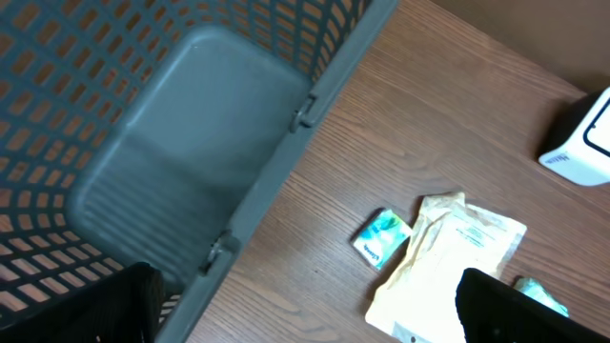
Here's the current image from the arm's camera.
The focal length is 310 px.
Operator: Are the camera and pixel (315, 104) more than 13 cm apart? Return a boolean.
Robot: True
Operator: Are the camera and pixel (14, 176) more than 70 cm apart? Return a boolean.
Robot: False
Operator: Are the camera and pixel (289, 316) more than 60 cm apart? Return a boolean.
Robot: False
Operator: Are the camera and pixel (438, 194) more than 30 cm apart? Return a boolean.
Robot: True
